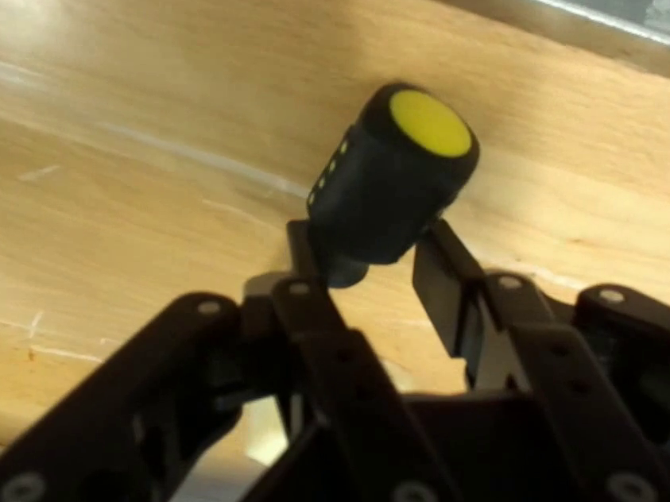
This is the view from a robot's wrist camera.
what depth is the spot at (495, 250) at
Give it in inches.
It's 7.9 in away.
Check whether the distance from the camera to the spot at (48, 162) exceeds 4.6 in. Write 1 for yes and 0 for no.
1
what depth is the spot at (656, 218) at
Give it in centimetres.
18.5 cm from the camera.
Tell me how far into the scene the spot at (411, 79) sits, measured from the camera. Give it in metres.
The spot at (411, 79) sits about 0.154 m away.
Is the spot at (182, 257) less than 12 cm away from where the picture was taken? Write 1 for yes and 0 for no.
0
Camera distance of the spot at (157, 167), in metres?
Roughly 0.181 m from the viewpoint.
